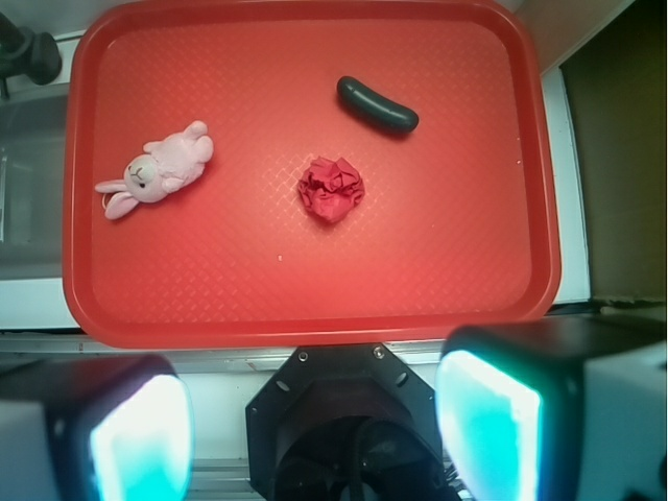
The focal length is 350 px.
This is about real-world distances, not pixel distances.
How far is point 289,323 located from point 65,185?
21.7 cm

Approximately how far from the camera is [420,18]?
0.298 metres

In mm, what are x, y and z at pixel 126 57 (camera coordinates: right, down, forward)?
(-170, -177, 292)

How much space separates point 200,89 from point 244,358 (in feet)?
0.761

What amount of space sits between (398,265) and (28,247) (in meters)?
0.321

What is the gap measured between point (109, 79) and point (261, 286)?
229 millimetres

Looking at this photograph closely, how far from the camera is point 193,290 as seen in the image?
28.1 cm

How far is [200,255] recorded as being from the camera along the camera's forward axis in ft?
0.927

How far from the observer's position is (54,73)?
0.290 m

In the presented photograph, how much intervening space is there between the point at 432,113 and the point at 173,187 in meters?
0.226

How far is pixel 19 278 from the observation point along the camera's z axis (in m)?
0.283

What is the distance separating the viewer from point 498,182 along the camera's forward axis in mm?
292

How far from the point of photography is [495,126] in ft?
0.966

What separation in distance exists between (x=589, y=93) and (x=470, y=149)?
0.121m

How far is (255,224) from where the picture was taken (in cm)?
28.5

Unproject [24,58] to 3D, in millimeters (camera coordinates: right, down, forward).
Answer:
(-261, -175, 272)

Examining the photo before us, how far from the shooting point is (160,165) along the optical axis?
26.7 cm

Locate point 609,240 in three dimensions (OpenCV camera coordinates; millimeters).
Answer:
(250, -13, 276)
